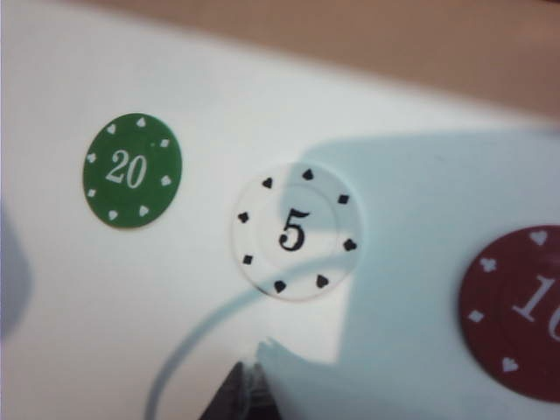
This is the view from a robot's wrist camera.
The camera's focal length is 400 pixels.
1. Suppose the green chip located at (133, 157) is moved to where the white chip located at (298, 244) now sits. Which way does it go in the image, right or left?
Right.
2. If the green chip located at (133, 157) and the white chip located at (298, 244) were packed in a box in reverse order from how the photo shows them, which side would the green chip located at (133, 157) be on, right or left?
Right.
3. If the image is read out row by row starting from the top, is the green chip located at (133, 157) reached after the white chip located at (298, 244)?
No.
